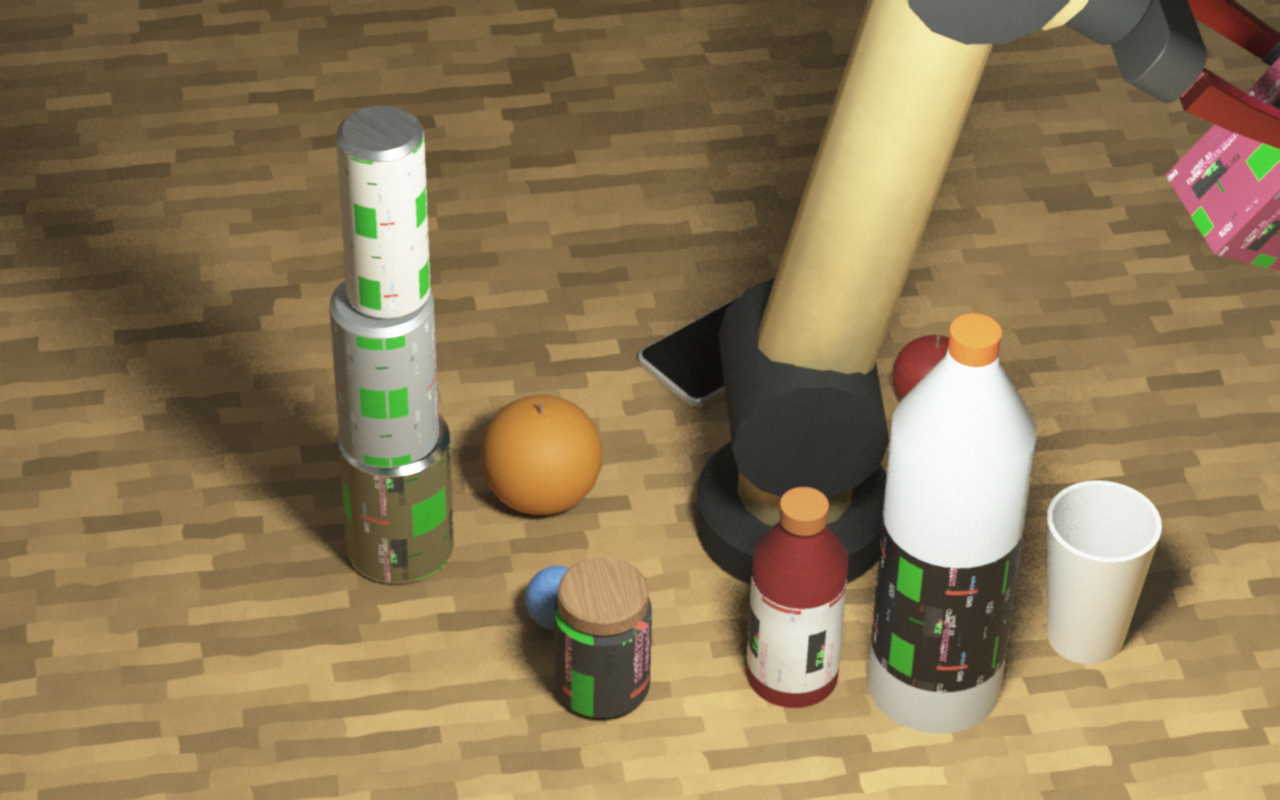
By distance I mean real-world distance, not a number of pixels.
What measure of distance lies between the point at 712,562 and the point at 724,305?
0.846 ft

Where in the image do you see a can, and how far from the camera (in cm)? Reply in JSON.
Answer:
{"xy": [399, 514], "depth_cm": 205.0}

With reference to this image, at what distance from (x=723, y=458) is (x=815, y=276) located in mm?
231

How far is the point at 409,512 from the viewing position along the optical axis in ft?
6.728

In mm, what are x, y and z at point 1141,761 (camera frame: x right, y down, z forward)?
(323, 233, 1995)

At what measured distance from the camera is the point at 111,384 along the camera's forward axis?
7.354ft

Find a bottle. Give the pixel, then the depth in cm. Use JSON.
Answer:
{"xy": [951, 537], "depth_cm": 188.7}

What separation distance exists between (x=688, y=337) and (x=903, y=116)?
0.452 metres

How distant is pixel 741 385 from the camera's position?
6.625 ft

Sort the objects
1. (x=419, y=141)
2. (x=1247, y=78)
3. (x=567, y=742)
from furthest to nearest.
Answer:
(x=1247, y=78), (x=567, y=742), (x=419, y=141)

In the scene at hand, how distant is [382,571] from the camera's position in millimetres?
2089

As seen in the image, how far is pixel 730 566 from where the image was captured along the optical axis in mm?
2102

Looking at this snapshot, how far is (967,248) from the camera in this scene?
2367 mm

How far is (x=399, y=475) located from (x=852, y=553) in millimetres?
311

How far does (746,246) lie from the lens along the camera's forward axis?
236.5 cm

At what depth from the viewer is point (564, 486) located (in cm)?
210.6

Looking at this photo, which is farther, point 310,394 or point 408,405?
point 310,394

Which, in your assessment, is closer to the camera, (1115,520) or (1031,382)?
(1115,520)

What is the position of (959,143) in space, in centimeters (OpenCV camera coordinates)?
(25.4, -20.4, 246.2)
